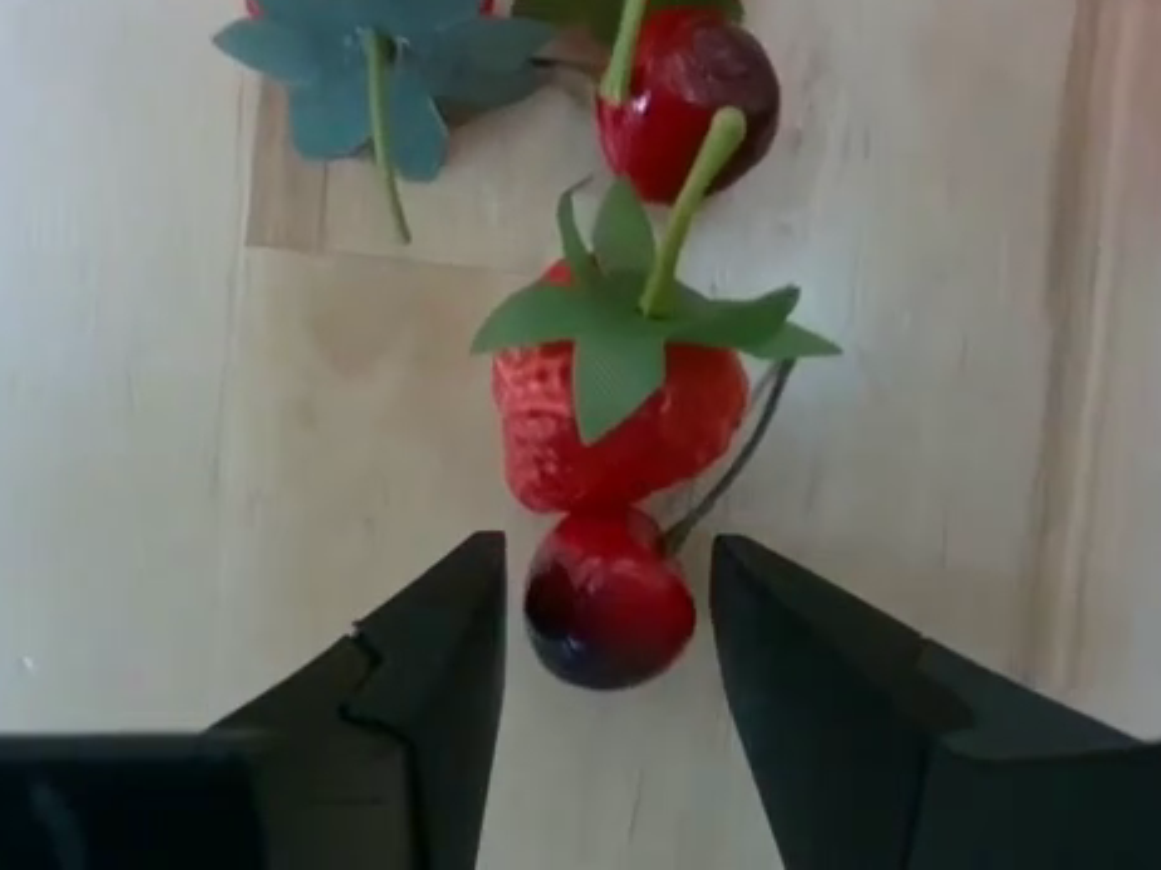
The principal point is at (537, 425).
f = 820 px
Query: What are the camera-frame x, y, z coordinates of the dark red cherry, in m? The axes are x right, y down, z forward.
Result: (0.009, 0.022, 0.098)
